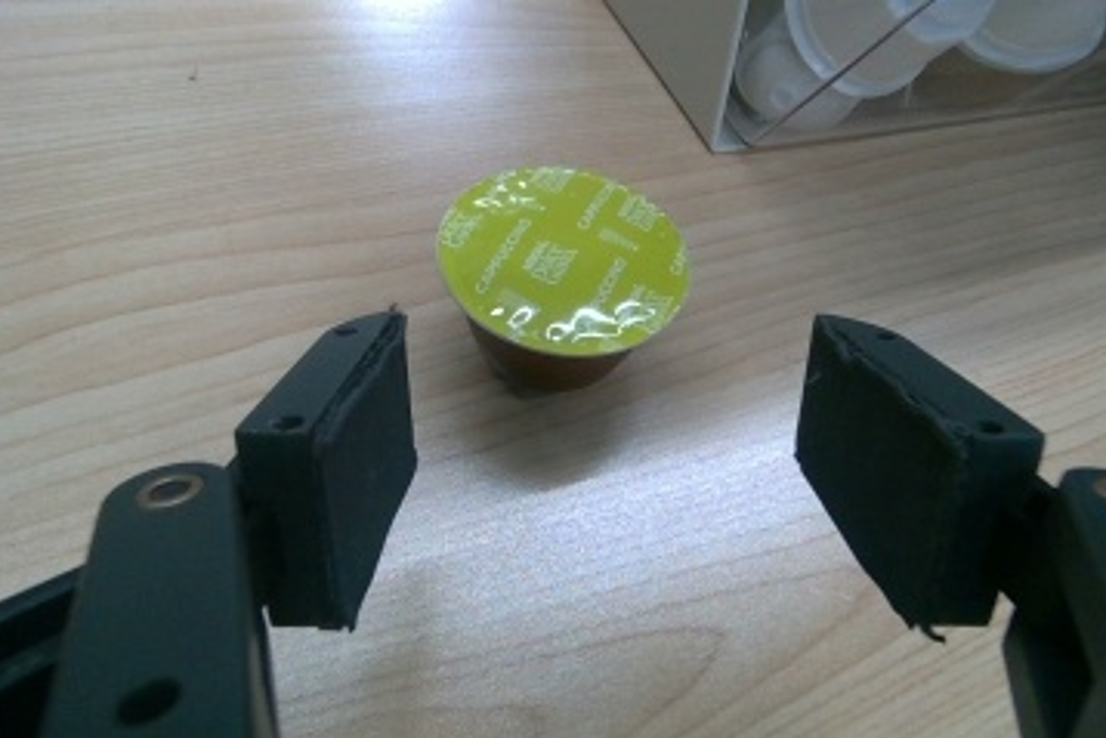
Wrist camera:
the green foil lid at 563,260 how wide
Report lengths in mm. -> 52 millimeters
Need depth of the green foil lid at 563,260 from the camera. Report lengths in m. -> 0.137 meters
